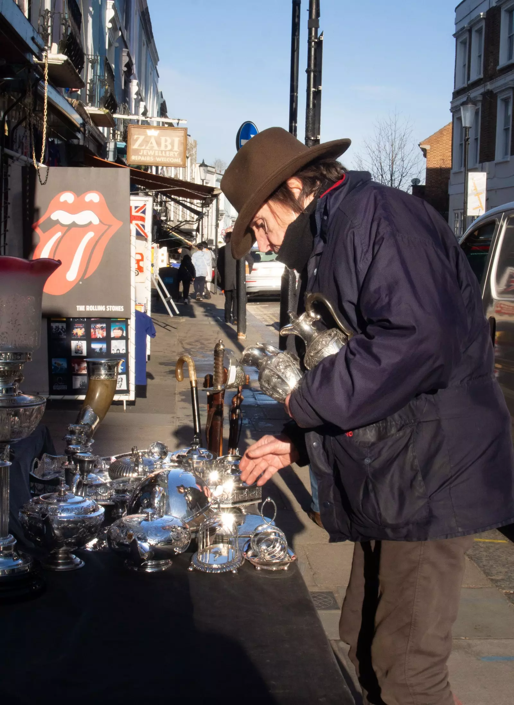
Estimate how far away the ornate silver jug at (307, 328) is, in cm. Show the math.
Edge pixels: (306, 294), (345, 343)
Physical size ≈ 17.5 cm
Size in the image = sqrt((345 - 306)^2 + (343 - 294)^2) = 63 px
Focal length ≈ 700 px
Distance = focal length * physical size / size in the image = 700 * 17.5 / 63 = 194.4 cm
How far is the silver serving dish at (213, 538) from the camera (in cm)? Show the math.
Edge pixels: (219, 511), (218, 572)
Physical size ≈ 20.8 cm
Size in the image = sqrt((219 - 218)^2 + (572 - 511)^2) = 61 px
Distance = focal length * physical size / size in the image = 700 * 20.8 / 61 = 238.7 cm
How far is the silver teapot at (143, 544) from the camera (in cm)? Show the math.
Edge pixels: (107, 540), (190, 540)
Physical size ≈ 27.2 cm
Size in the image = 190 - 107 = 83 px
Distance = focal length * physical size / size in the image = 700 * 27.2 / 83 = 229.4 cm
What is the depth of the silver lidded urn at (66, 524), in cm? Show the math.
Edge pixels: (19, 515), (84, 562)
Physical size ≈ 25.8 cm
Size in the image = sqrt((84 - 19)^2 + (562 - 515)^2) = 80 px
Distance = focal length * physical size / size in the image = 700 * 25.8 / 80 = 225.8 cm
